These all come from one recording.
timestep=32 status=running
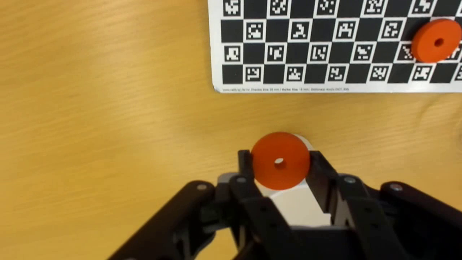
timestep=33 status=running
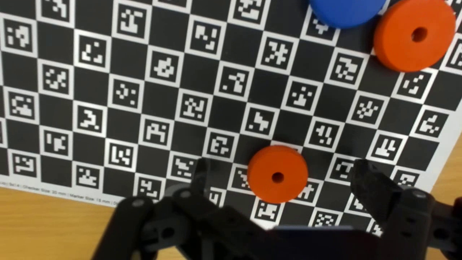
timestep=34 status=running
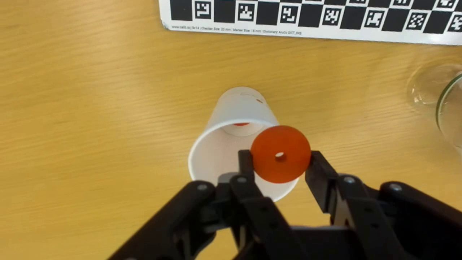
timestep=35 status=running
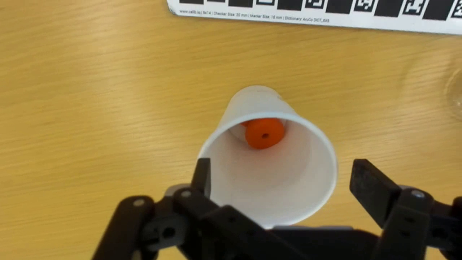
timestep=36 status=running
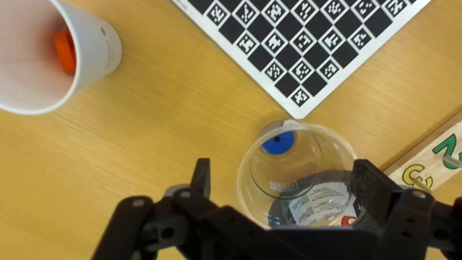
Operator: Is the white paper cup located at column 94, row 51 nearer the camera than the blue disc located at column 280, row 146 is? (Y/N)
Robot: Y
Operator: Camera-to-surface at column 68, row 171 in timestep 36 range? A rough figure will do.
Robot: 321 mm
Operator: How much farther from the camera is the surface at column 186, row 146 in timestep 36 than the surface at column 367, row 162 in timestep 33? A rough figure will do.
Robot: 164 mm
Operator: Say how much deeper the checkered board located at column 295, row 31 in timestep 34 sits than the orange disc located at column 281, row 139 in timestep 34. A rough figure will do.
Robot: 96 mm
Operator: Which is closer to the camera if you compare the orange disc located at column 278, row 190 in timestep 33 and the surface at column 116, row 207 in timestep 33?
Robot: the surface at column 116, row 207 in timestep 33
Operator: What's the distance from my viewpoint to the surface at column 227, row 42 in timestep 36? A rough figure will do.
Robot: 268 mm
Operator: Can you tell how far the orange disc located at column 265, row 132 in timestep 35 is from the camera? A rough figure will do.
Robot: 248 mm
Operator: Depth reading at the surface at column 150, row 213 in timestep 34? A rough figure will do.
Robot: 384 mm
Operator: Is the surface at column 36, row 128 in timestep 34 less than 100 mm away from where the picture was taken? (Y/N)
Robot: N
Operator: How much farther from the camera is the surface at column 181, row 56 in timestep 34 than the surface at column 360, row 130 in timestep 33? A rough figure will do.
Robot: 115 mm
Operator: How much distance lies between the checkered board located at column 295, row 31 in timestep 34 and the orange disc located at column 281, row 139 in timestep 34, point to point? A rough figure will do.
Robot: 143 mm
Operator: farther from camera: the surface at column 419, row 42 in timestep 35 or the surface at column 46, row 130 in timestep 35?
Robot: the surface at column 46, row 130 in timestep 35
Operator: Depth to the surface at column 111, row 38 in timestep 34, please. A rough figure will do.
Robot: 265 mm
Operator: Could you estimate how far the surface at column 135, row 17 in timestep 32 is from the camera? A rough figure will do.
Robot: 243 mm
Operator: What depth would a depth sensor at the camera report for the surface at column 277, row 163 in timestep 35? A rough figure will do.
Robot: 236 mm
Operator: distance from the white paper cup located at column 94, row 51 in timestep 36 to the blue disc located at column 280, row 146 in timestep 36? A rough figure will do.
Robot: 207 mm
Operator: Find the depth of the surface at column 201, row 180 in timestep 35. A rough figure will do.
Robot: 128 mm
